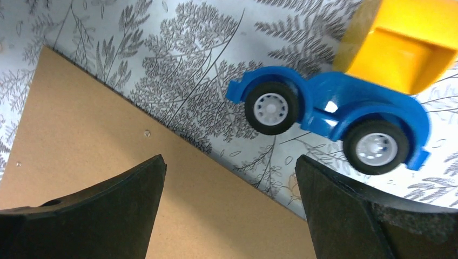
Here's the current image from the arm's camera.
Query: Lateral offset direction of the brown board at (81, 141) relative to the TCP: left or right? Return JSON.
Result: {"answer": "left"}
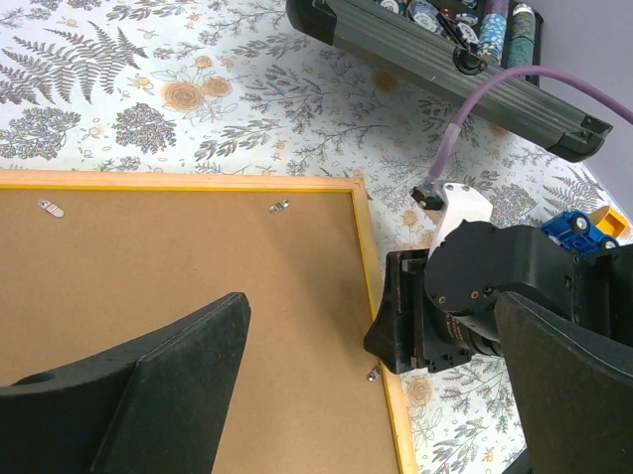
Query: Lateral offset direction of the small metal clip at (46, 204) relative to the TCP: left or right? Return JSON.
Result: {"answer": "left"}
